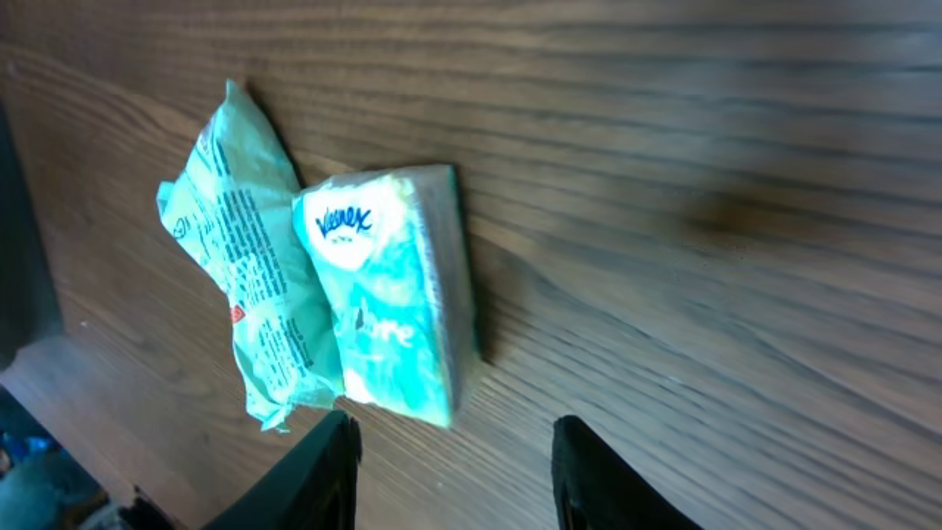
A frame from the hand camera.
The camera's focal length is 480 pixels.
the pocket tissue pack near (377, 223) L/R of the jaws: left
Wrist camera up/down from the tool axis toward the pocket tissue pack near (377, 223): up
camera depth of the pocket tissue pack near (377, 223): 0.131 m
